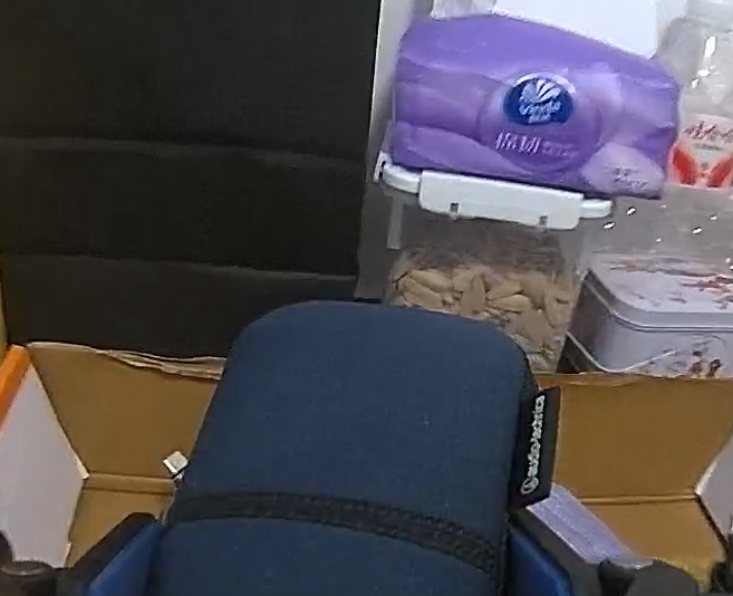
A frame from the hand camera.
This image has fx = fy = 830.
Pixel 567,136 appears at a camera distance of 0.377m.
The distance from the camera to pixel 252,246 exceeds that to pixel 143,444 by 0.081m.
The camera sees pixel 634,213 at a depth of 0.505m.
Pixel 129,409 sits 0.327m from the camera.
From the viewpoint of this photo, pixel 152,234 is 0.411m away.
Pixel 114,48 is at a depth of 0.372m.
